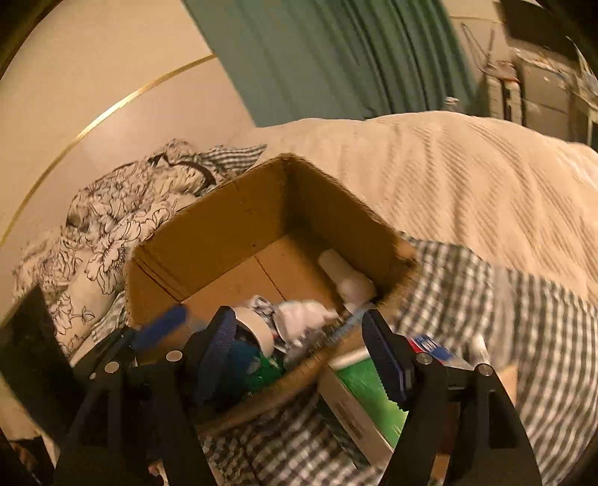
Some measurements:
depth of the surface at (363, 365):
6.1 in
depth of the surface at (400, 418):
4.3 in
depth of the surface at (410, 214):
13.8 in
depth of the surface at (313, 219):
13.1 in
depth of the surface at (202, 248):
12.3 in
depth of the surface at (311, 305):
10.7 in
